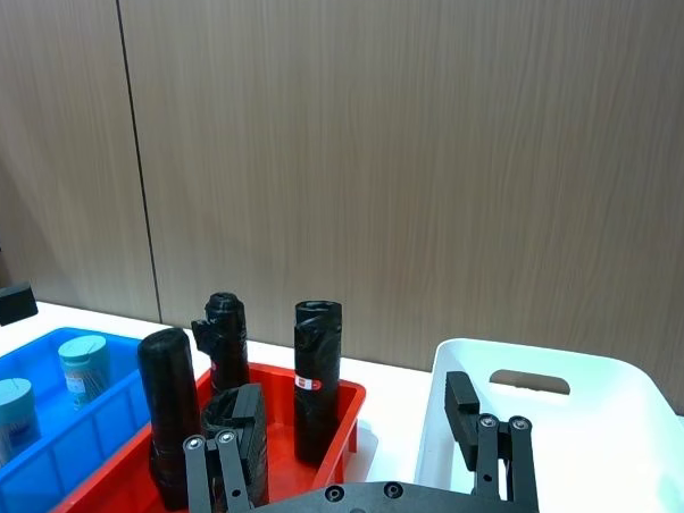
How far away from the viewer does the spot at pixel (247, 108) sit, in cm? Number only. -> 58.4
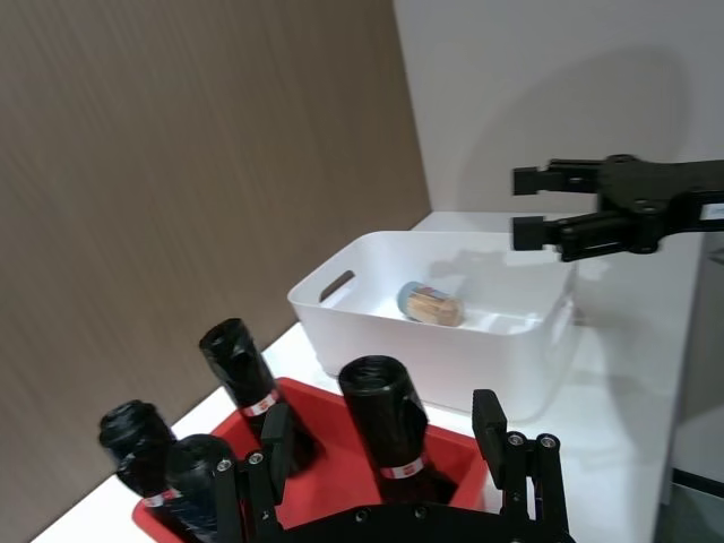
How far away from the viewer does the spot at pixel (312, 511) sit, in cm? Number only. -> 39.2
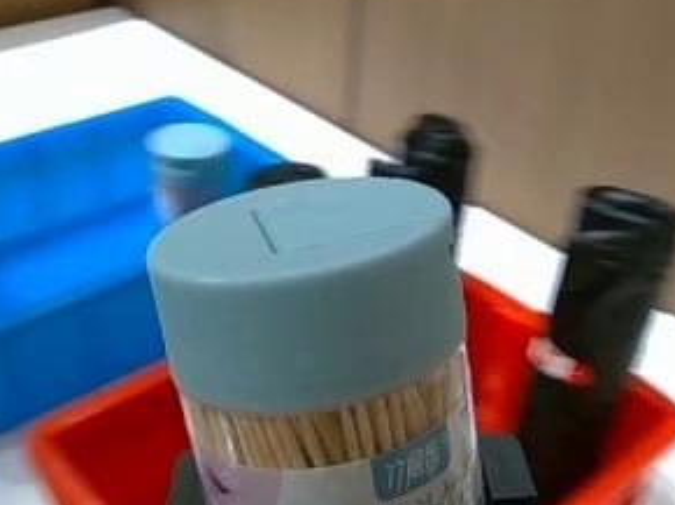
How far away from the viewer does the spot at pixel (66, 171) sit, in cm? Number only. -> 60.7
